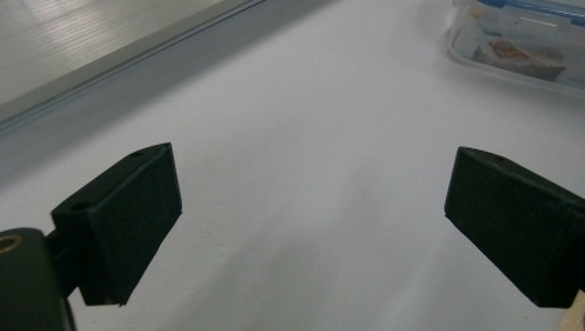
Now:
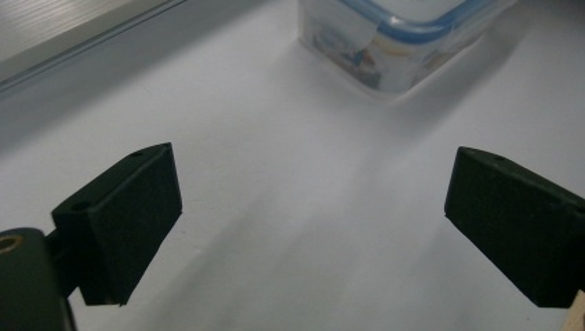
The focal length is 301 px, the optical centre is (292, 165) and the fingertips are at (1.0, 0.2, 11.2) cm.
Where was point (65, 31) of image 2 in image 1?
[107, 53]
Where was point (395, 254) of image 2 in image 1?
[403, 256]
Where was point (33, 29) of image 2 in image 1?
[79, 53]
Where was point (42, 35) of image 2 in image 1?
[86, 57]
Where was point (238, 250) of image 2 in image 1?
[257, 249]
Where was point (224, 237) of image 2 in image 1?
[244, 238]
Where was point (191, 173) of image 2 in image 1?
[213, 179]
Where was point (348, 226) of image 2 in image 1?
[357, 230]
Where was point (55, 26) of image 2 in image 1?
[98, 50]
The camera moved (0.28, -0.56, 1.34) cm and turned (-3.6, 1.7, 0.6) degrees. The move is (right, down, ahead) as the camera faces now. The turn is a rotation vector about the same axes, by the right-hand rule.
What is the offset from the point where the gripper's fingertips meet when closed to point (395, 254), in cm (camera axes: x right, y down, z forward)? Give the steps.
In image 1: (403, 256)
Lens distortion: small
Without the rotation = (403, 256) rotated by (3.6, -1.7, -0.6) degrees = (392, 234)
Disparity in y = 234 - 254 = -20 px
Pixels from centre = 234 - 165 = 69 px
Depth = (focal length * move down - pixels from centre * move ahead) / disparity = (301 * (-0.56) - 69 * 1.34) / (-20) = (-168.56 - 92.46) / (-20) = -261.02 / (-20) = 13.1 cm
Right of the camera = (x - centre x) * depth / focal length = (395 - 292) * 13.1 / 301 = 4.5 cm
Down from the camera = (y - centre y) * depth / focal length = (254 - 165) * 13.1 / 301 = 3.9 cm
Offset = (right, down, depth) - fingertips = (4.5, 3.9, 13.1) - (1.0, 0.2, 11.2) = (3.5, 3.7, 1.9) cm
Would closing now pinch that exact spot? no
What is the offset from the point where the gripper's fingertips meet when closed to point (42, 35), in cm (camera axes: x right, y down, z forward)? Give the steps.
In image 1: (86, 57)
Lens distortion: small
Without the rotation = (86, 57) rotated by (3.6, -1.7, -0.6) degrees = (66, 35)
Disparity in x = 66 - 42 = 24 px
Pixels from centre = 66 - 292 = -226 px
Depth = (focal length * move right - pixels from centre * move ahead) / disparity = (301 * 0.28 - (-226) * 1.34) / 24 = (84.28 - (-302.84)) / 24 = 387.12 / 24 = 16.1 cm
Right of the camera: about -13.6 cm
Down from the camera: about -7.1 cm
Offset = (right, down, depth) - fingertips = (-13.6, -7.1, 16.1) - (1.0, 0.2, 11.2) = (-14.6, -7.3, 4.9) cm
Would closing now pinch that exact spot? no
